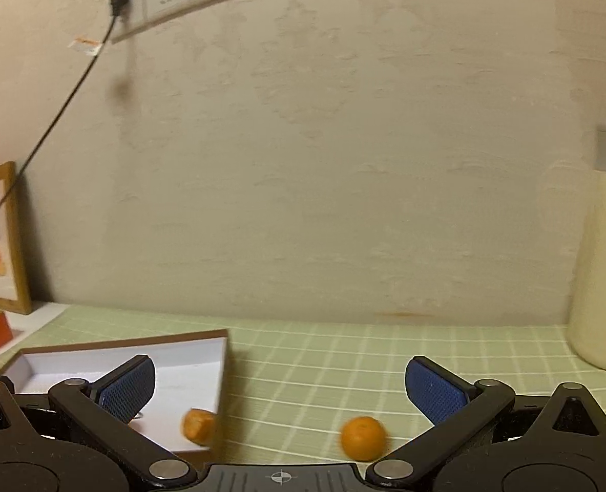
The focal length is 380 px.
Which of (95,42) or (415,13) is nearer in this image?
(415,13)

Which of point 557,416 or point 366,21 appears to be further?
point 366,21

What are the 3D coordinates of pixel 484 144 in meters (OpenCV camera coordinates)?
(0.225, -0.127, 0.424)

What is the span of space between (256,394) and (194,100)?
16.32 inches

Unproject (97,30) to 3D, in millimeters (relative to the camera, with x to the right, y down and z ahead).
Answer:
(-356, -391, 529)

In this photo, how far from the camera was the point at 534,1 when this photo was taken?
1.123 feet

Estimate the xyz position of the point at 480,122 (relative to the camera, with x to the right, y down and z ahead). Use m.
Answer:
(0.219, -0.153, 0.418)

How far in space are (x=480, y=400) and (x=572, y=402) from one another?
25 millimetres

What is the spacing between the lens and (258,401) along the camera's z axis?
15.08 inches

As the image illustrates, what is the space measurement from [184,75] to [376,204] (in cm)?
33.8

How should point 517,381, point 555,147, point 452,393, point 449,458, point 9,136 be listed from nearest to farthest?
point 449,458, point 452,393, point 517,381, point 555,147, point 9,136

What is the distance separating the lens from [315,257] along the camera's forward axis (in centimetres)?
53.7

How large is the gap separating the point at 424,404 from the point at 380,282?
410 mm

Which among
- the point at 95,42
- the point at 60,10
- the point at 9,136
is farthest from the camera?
the point at 9,136

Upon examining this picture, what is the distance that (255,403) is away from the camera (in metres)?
0.379

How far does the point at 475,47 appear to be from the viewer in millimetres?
391

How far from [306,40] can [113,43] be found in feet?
1.122

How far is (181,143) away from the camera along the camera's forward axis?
54.8 centimetres

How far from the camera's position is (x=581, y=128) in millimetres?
372

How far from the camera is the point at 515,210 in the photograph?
0.433 m

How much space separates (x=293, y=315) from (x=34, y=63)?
0.741 m

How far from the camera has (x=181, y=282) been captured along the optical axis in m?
0.622

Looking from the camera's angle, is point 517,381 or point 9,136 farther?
point 9,136
